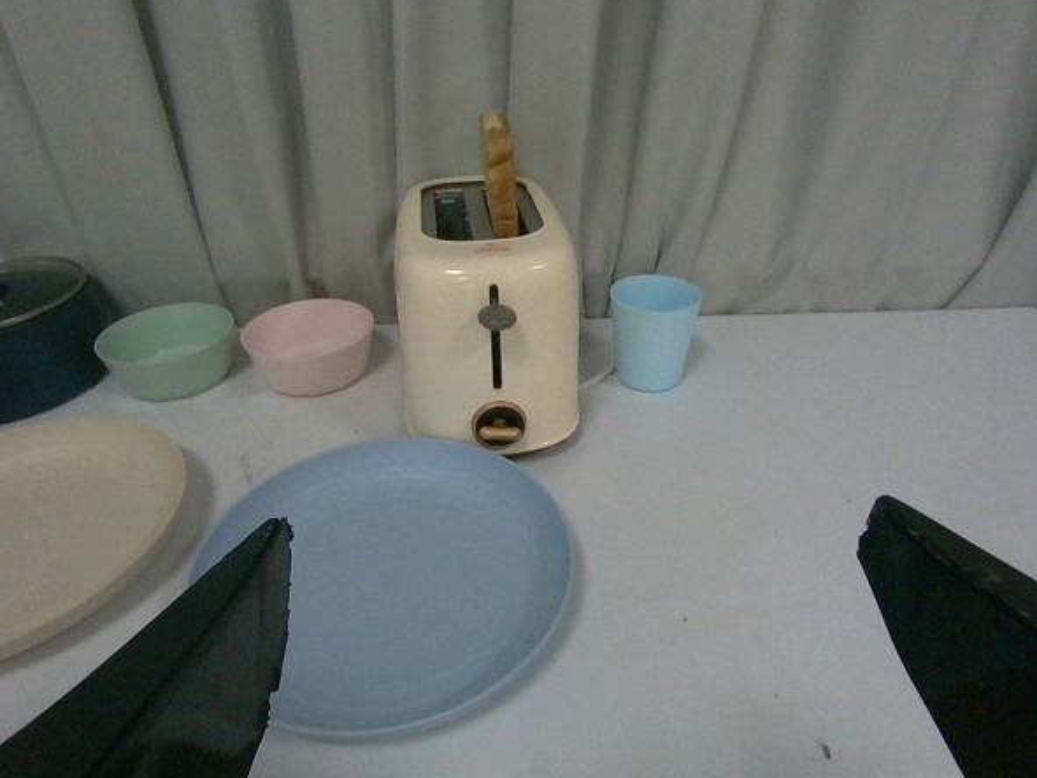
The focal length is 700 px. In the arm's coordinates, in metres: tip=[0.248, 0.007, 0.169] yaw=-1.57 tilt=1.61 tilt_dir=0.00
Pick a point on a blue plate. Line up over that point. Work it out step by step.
Blue plate: pixel (395, 576)
Going straight down, the gripper lands: below the picture
Error right in the picture ≈ -0.076 m
Error up in the picture ≈ 0.242 m
Picture right, in the arm's axes = (cos(yaw), sin(yaw)) = (cos(-1.57), sin(-1.57)) = (0.001, -1.000)
Picture up, in the arm's axes = (-sin(yaw), cos(yaw)) = (1.000, 0.001)
Move = error right * picture right + error up * picture up = -0.076 * (0.001, -1.000) + 0.242 * (1.000, 0.001) = (0.242, 0.076) m
Goal = tip + move = (0.248, 0.007) + (0.242, 0.076) = (0.490, 0.083) m
Distance to move = sqrt(0.242^2 + 0.076^2) = 0.254 m
Lined up already (within 0.02 m)? 0.254 >= 0.02, so no
